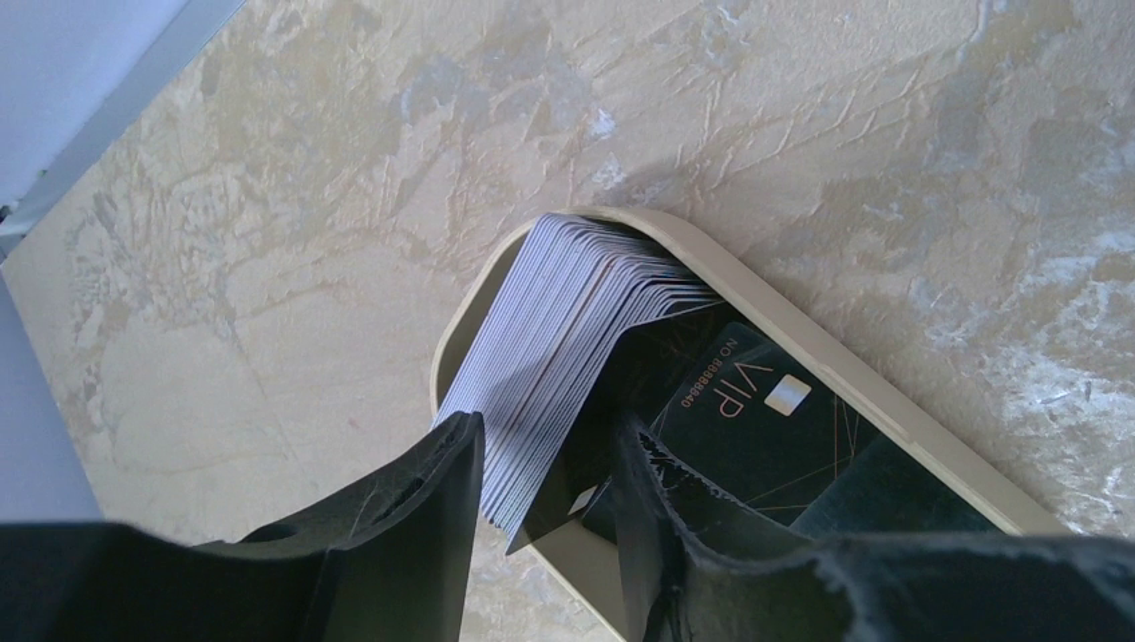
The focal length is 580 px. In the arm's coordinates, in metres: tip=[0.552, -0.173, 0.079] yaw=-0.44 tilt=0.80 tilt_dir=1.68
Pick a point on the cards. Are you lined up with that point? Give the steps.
Cards: pixel (562, 336)
Going straight down, the gripper lands at: (546, 423)
Error right in the image: about 0.008 m
Error up in the image: about 0.025 m
Image right, in the arm's axes = (cos(yaw), sin(yaw)) = (cos(-0.44), sin(-0.44)) = (0.905, -0.426)
Image up, in the arm's axes = (-sin(yaw), cos(yaw)) = (0.426, 0.905)
Move = error right * image right + error up * image up = 0.008 * (0.905, -0.426) + 0.025 * (0.426, 0.905) = (0.018, 0.019) m
Target = tip + move = (0.552, -0.173) + (0.018, 0.019) = (0.570, -0.154) m
Distance to move = sqrt(0.018^2 + 0.019^2) = 0.026 m
Lined up (within 0.02 m)? 0.026 >= 0.02, so no
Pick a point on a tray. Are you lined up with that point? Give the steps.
Tray: pixel (803, 336)
Going straight down, the gripper lands at: (546, 423)
Error right in the image: about 0.058 m
Error up in the image: about 0.025 m
Image right, in the arm's axes = (cos(yaw), sin(yaw)) = (cos(-0.44), sin(-0.44)) = (0.905, -0.426)
Image up, in the arm's axes = (-sin(yaw), cos(yaw)) = (0.426, 0.905)
Move = error right * image right + error up * image up = 0.058 * (0.905, -0.426) + 0.025 * (0.426, 0.905) = (0.063, -0.002) m
Target = tip + move = (0.552, -0.173) + (0.063, -0.002) = (0.615, -0.175) m
Distance to move = sqrt(0.063^2 + (-0.002)^2) = 0.063 m
Lined up (within 0.02 m)? 0.063 >= 0.02, so no
